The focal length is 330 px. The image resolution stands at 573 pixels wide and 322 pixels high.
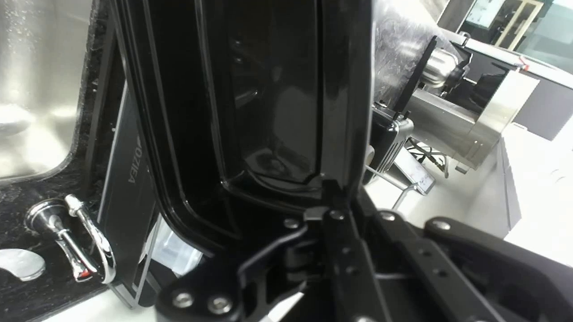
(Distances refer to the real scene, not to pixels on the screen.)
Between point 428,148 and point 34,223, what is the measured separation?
1859 millimetres

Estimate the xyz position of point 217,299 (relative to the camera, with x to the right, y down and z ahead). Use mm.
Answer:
(-18, 36, 86)

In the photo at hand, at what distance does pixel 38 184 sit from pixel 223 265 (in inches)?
17.03

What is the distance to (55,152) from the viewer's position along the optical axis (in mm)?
431

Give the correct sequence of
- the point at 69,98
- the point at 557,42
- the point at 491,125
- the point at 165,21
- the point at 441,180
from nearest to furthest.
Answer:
the point at 165,21 < the point at 69,98 < the point at 491,125 < the point at 441,180 < the point at 557,42

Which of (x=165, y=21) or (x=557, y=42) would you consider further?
(x=557, y=42)

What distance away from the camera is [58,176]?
0.43 m

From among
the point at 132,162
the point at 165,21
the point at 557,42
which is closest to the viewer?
the point at 165,21

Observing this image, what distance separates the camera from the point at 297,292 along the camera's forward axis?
121mm

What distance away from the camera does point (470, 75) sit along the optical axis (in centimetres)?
163.4

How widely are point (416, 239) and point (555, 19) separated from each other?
6.97m

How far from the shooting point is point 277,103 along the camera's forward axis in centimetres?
20.4

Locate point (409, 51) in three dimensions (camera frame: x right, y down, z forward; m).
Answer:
(0.522, -0.468, 1.406)

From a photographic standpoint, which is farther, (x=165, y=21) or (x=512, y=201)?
(x=512, y=201)

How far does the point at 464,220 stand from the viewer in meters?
1.37

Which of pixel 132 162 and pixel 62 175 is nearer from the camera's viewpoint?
pixel 132 162

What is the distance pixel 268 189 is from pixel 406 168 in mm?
1424

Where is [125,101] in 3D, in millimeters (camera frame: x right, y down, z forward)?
(-172, -63, 353)

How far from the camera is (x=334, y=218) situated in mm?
126

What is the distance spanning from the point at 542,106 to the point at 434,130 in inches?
109.27

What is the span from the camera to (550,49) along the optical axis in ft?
17.07

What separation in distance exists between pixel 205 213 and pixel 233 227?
24 mm

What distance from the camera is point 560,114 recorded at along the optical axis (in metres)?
3.50
